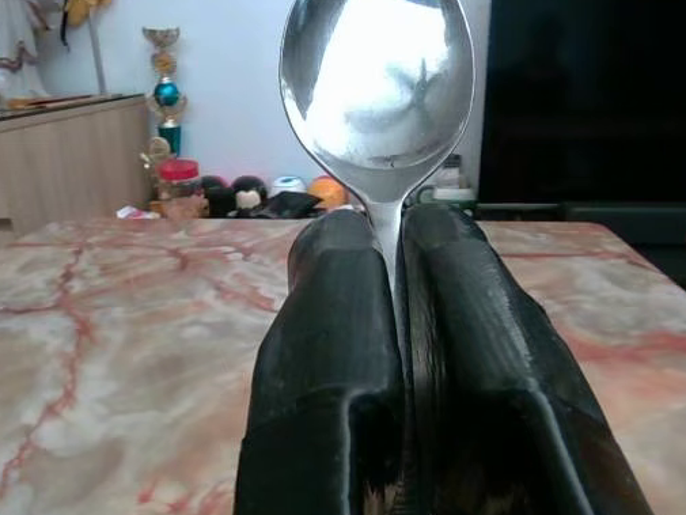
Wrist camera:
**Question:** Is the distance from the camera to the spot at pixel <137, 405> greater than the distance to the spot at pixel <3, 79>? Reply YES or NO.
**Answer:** NO.

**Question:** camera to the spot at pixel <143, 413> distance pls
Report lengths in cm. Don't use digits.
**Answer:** Thirty-nine centimetres.

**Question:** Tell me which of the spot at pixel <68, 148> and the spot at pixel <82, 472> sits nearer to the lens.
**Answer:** The spot at pixel <82, 472>.

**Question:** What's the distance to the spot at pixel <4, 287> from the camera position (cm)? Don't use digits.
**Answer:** Sixty-two centimetres.

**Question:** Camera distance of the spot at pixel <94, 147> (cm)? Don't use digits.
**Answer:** One hundred thirteen centimetres.

